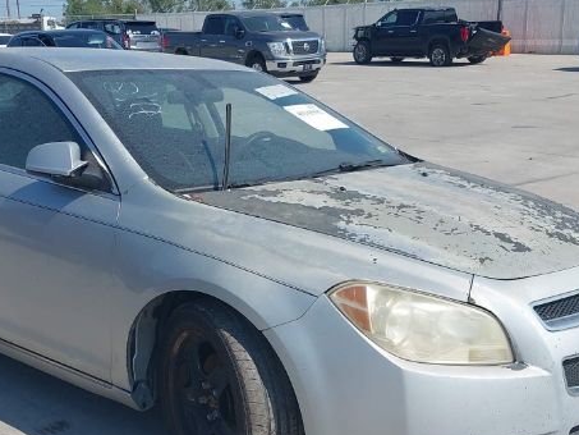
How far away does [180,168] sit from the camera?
12.8 feet

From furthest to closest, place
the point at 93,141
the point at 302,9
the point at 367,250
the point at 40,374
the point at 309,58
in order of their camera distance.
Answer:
the point at 302,9
the point at 309,58
the point at 40,374
the point at 93,141
the point at 367,250

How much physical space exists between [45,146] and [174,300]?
0.84m

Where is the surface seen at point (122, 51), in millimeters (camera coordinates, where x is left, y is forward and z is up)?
(873, 4912, 862)

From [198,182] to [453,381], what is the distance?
1.39m

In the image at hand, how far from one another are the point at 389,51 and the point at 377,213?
1184 inches

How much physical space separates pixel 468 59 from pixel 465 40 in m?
2.79

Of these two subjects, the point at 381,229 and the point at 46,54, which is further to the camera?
the point at 46,54

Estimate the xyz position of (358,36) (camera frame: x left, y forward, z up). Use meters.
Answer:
(-2.43, 34.01, 6.41)

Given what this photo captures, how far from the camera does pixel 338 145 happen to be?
15.2 ft

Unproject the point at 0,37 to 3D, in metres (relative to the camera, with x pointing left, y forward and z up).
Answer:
(8.34, 27.06, 5.19)

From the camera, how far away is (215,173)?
12.9ft

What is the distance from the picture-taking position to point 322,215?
11.7ft

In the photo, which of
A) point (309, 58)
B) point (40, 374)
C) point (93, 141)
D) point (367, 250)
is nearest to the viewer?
point (367, 250)

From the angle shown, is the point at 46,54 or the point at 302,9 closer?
the point at 46,54

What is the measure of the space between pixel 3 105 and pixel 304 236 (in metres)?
1.86

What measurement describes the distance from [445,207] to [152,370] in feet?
4.41

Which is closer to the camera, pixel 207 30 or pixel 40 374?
pixel 40 374

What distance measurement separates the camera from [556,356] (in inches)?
123

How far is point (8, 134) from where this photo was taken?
4.34 meters

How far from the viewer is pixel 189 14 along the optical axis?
56779 millimetres

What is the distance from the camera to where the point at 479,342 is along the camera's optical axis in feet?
10.1

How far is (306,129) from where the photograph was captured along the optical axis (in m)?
4.64
